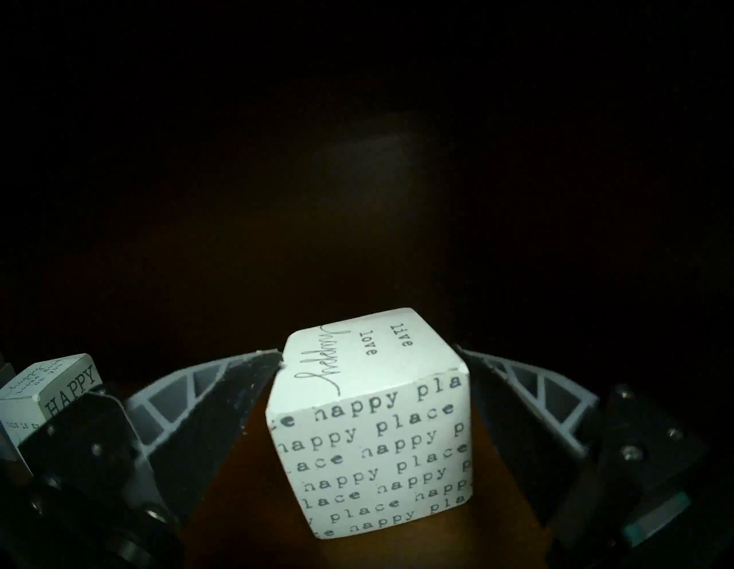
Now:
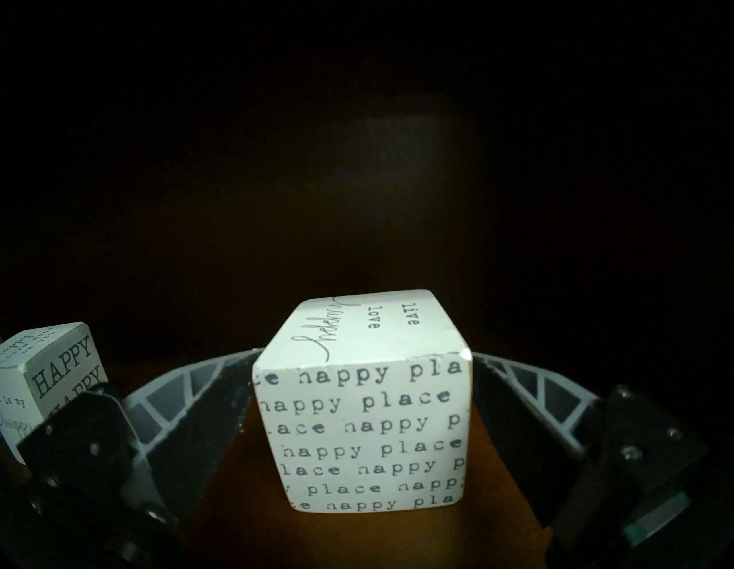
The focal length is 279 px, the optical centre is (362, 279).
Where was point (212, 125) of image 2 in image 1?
[202, 156]
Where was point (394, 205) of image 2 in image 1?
[376, 221]
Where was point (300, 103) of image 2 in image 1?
[282, 131]
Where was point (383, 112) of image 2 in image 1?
[361, 134]
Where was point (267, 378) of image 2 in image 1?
moved
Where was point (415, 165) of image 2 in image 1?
[393, 182]
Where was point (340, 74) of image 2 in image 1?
[317, 100]
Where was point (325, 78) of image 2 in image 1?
[304, 105]
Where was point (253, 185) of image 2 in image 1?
[243, 210]
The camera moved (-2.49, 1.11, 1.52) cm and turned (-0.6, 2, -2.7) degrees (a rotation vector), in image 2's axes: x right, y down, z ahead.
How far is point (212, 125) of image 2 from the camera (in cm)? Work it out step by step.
In image 1: (202, 156)
Lens distortion: too large to triangulate
Depth by eye ~ 26.1 cm
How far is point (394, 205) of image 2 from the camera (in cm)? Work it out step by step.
In image 1: (376, 221)
Lens distortion: small
Corrected for the turn = (376, 221) rotated by (0.6, -2, 2.7) degrees = (369, 219)
Parallax in x = 369 - 394 = -25 px
Pixels from centre = 369 - 362 = 7 px
Depth = (focal length * move right - pixels from centre * move ahead) / parallax = (279 * (-2.49) - 7 * 1.52) / (-25) = (-694.71 - 10.64) / (-25) = -705.35 / (-25) = 28.2 cm
